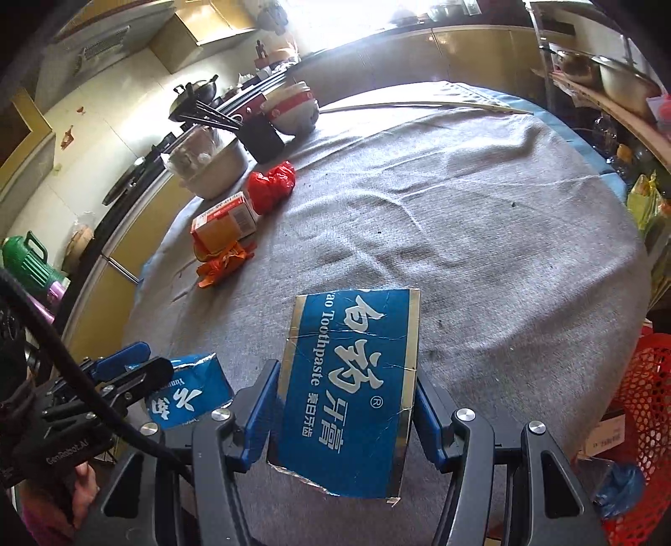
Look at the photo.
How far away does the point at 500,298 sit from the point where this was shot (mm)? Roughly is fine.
about 144 millimeters
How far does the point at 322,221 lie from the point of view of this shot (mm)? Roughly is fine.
about 268 millimeters
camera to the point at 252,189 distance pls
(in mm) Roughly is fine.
about 304 millimeters
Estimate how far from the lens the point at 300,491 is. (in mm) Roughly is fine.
about 132 millimeters
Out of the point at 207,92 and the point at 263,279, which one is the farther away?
the point at 207,92
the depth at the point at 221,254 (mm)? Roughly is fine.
about 291 millimeters
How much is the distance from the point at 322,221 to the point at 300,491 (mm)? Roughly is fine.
about 248 millimeters
